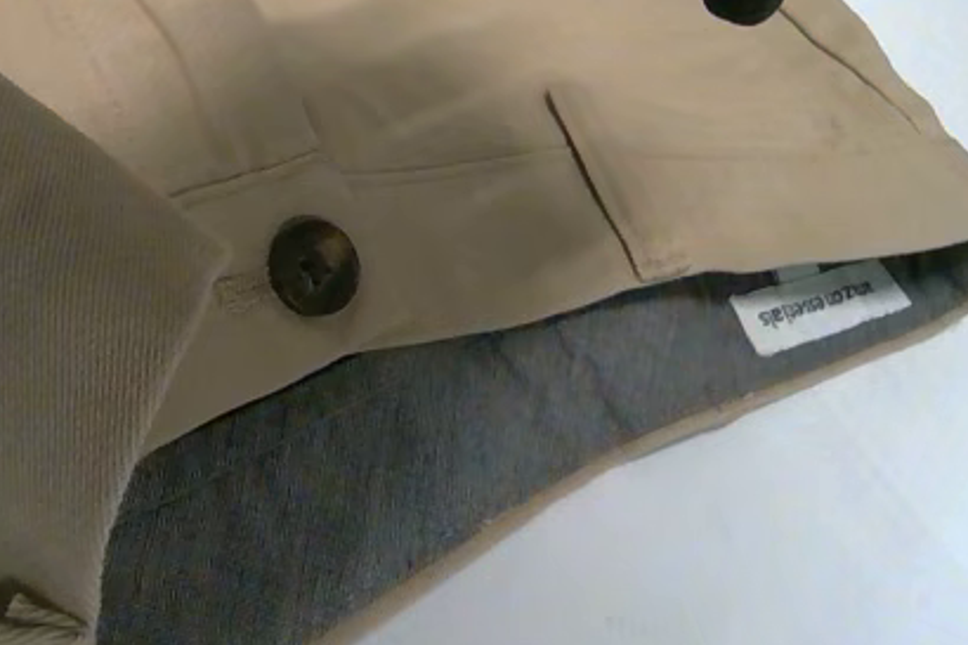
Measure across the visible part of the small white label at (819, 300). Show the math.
Real size ≈ 1.7 cm
Opposite edges: (812, 276), (831, 335)
Size in pixels = sqrt((831 - 812)^2 + (335 - 276)^2) = 62 px
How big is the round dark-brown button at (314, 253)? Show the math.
Real size ≈ 2.0 cm
Opposite edges: (314, 218), (314, 315)
Size in pixels = 315 - 218 = 97 px
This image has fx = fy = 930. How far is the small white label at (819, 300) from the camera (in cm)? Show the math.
Distance = focal length * real size / size in pixels = 930 * 1.7 / 62 = 25.5 cm
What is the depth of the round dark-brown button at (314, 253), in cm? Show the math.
Distance = focal length * real size / size in pixels = 930 * 2.0 / 97 = 19.2 cm
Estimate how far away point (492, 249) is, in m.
0.213
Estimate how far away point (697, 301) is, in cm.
23.3
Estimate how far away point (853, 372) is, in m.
0.247
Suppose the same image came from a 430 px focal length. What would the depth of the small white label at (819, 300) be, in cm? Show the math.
Distance = focal length * real size / size in pixels = 430 * 1.7 / 62 = 11.8 cm
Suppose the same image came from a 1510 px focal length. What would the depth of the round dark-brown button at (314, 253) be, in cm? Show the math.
Distance = focal length * real size / size in pixels = 1510 * 2.0 / 97 = 31.1 cm
